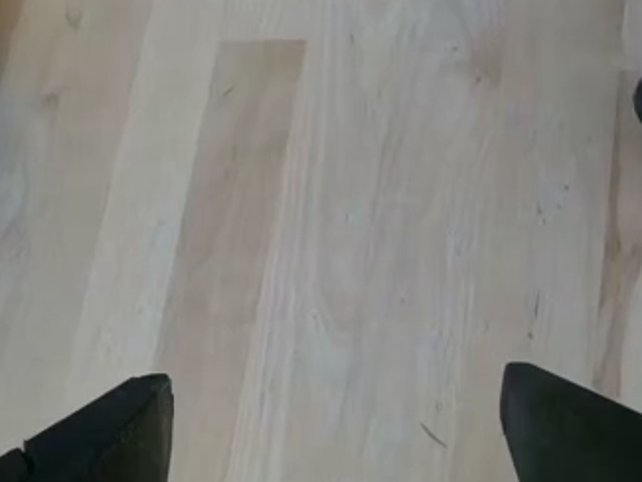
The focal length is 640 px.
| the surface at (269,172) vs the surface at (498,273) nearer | The surface at (498,273). |
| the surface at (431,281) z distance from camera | 11 inches. |
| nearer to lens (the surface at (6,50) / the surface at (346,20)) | The surface at (346,20). |
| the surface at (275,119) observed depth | 12 inches. |
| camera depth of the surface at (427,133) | 11 inches. |
